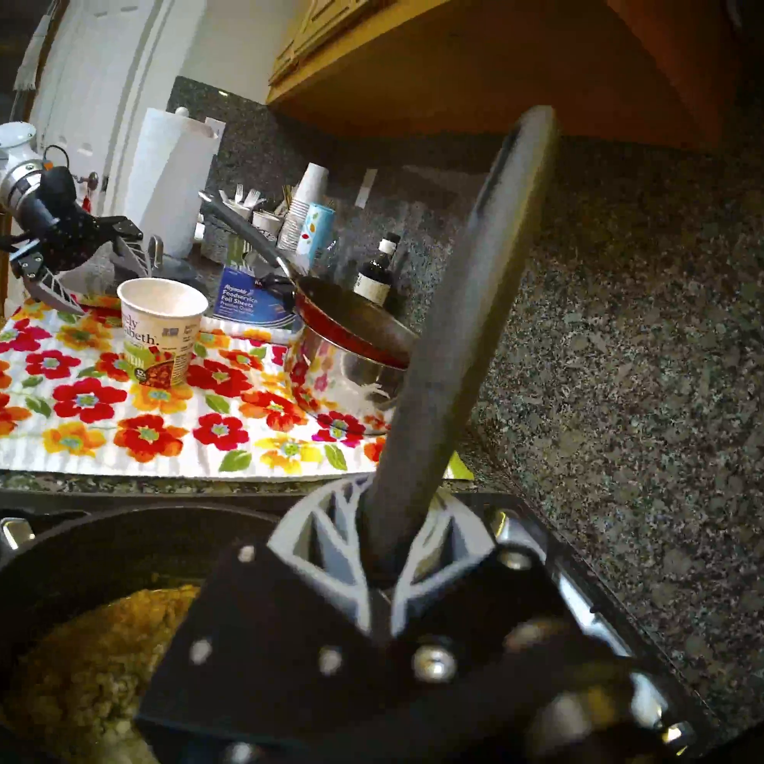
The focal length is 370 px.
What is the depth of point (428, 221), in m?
0.759
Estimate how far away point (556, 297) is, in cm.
48.1
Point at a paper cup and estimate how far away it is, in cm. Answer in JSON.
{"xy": [150, 322], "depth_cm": 34.2}
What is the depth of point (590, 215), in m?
0.449
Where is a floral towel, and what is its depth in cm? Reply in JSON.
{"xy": [51, 401], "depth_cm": 30.1}
